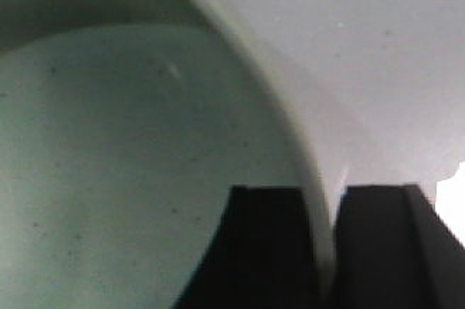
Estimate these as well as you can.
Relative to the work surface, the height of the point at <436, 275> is 8.4 centimeters.
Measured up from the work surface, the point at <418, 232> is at 7.3 centimeters.
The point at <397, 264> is 7.8 centimeters above the work surface.
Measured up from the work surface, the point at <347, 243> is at 7.3 centimeters.
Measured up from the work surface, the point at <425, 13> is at 0.0 centimeters.
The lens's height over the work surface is 16.4 centimeters.
